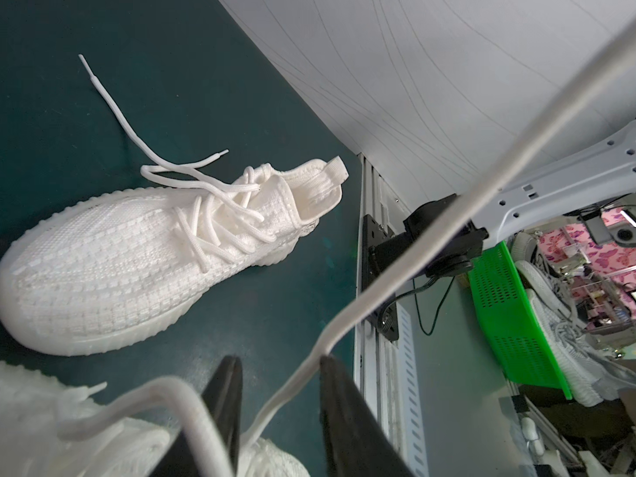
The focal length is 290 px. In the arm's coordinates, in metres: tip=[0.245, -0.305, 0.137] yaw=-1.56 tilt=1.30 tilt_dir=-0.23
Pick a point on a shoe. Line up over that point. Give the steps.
Shoe: pixel (101, 276)
Spot straight below the gripper: (129, 424)
Error right in the image: about -0.049 m
Error up in the image: about 0.056 m
Image right, in the arm's axes = (cos(yaw), sin(yaw)) = (cos(-1.56), sin(-1.56)) = (0.011, -1.000)
Image up, in the arm's axes = (-sin(yaw), cos(yaw)) = (1.000, 0.011)
Move = error right * image right + error up * image up = -0.049 * (0.011, -1.000) + 0.056 * (1.000, 0.011) = (0.055, 0.050) m
Target = tip + move = (0.245, -0.305) + (0.055, 0.050) = (0.300, -0.255) m
Distance to move = sqrt(0.055^2 + 0.050^2) = 0.074 m
Lined up to begin with (within 0.02 m)? 0.074 >= 0.02, so no
